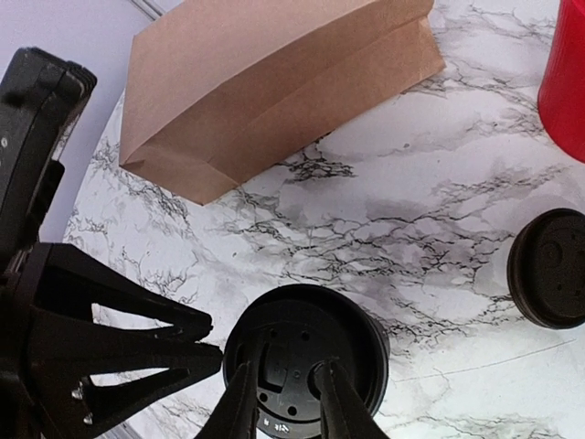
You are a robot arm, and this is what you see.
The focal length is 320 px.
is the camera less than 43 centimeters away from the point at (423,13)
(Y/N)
Y
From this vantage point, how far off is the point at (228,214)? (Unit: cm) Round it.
34
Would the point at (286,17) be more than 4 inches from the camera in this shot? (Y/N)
Y
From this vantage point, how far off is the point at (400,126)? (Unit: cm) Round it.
28
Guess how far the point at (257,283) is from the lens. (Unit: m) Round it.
0.30
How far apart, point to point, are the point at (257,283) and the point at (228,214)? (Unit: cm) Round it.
9
